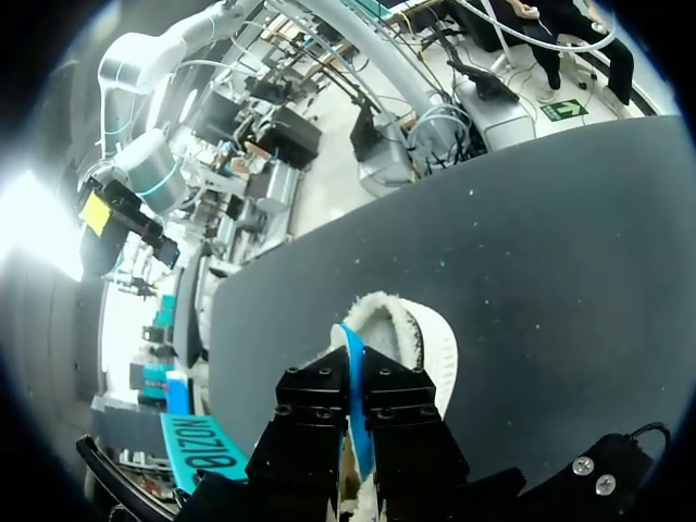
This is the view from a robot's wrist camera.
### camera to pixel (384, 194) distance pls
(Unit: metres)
Roughly 1.010 metres

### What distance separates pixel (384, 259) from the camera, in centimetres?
Roughly 21.1 centimetres

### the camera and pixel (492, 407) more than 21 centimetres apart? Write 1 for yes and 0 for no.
0

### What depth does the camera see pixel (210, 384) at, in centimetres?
Roughly 48.3 centimetres

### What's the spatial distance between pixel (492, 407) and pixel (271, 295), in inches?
Roughly 12.5 inches

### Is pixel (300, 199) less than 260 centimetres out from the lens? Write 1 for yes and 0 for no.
1

